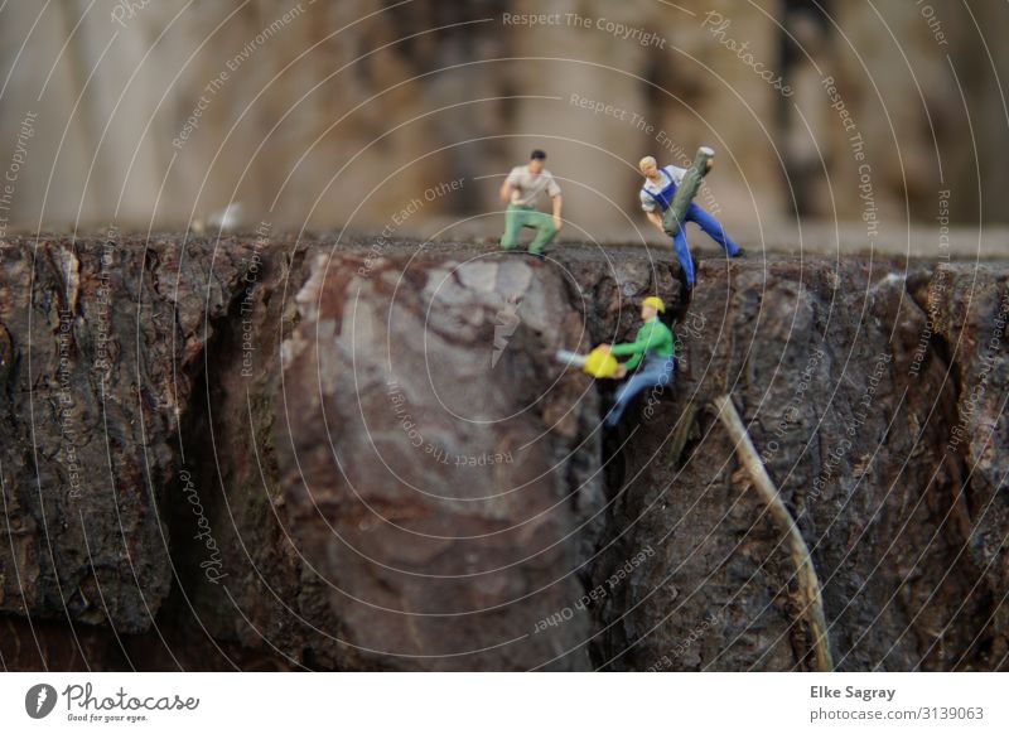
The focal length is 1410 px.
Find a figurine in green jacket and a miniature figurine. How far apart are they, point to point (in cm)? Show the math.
Figurine in green jacket: at (643, 358), depth ≈ 20.3 cm
Miniature figurine: at (680, 206), depth ≈ 20.3 cm
Gap across the image ≈ 2.3 cm
Depth gap = 20.3 - 20.3 = 0.0 cm
Distance = sqrt(gap across the image^2 + depth gap^2) = sqrt(2.3^2 + 0.0^2) = 2.3 cm
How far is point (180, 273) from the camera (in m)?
0.207
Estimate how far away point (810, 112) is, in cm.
27.5
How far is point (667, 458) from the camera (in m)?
0.210
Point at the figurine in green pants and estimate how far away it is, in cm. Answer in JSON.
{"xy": [526, 204], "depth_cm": 20.5}
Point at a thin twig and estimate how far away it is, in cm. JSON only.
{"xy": [785, 526], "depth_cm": 20.7}
